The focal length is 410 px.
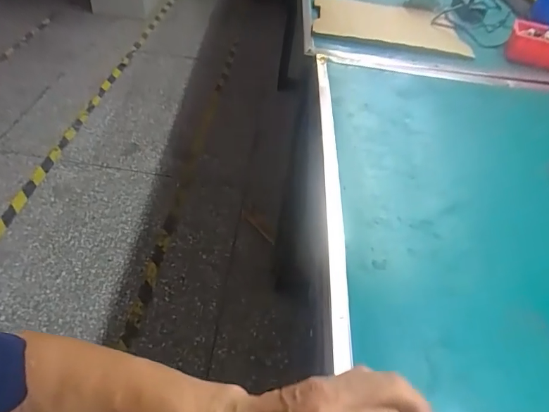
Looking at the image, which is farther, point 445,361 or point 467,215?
point 467,215

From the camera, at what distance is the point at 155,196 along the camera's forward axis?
1.432 m

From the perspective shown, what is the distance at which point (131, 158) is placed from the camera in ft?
4.955

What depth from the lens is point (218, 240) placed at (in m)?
1.335

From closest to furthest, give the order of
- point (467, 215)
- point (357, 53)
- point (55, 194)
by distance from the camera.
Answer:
1. point (467, 215)
2. point (357, 53)
3. point (55, 194)

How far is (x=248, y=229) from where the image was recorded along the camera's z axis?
1.380 meters

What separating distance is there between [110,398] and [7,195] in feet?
4.176

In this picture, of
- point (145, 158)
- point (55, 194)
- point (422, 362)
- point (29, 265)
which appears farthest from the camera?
point (145, 158)

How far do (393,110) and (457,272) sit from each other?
1.140 ft

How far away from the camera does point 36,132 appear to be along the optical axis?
4.992ft

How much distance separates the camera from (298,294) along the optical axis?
119.4 centimetres

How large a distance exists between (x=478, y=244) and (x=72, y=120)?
1550 millimetres

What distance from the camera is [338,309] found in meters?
0.388

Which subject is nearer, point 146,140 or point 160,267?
point 160,267

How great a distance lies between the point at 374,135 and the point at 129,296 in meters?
0.860

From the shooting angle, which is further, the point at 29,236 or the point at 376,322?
the point at 29,236

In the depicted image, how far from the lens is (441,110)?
0.723 meters

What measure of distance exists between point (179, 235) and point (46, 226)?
412mm

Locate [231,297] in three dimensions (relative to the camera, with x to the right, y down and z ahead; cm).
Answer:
(-13.1, 27.6, 121.8)

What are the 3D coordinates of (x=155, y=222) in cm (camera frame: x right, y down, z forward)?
(-39.8, 5.7, 134.9)

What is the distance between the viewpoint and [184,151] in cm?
159.8

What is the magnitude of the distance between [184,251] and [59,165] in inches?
22.98

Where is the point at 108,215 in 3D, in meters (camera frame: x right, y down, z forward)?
(-0.550, 0.033, 1.342)
